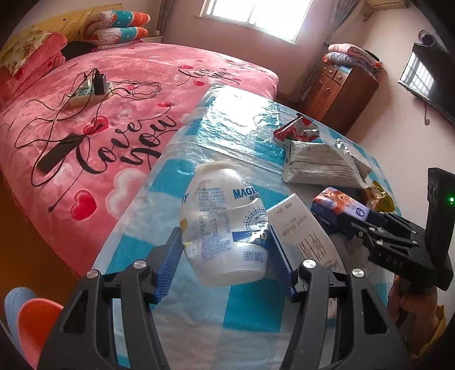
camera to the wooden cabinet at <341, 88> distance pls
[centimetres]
Roughly 107.5 centimetres

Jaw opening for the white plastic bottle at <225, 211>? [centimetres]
Roughly 5.7 centimetres

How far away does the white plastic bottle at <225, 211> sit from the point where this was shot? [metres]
Roughly 0.110 metres

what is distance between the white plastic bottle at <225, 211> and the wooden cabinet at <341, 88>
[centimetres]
Roughly 162.7 centimetres

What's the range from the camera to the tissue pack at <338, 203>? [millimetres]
Roughly 180 millimetres

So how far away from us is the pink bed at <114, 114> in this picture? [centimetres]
Roughly 39.8 centimetres

